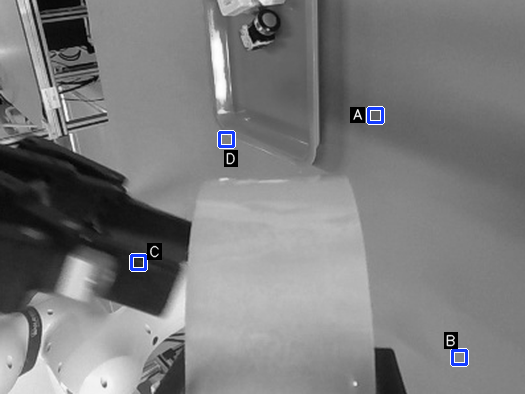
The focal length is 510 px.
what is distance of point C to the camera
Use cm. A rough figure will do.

~19 cm

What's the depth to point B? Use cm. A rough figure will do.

~67 cm

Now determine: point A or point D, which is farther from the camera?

point D

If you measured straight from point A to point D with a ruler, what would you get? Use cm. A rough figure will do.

~39 cm

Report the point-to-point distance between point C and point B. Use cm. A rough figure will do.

~60 cm

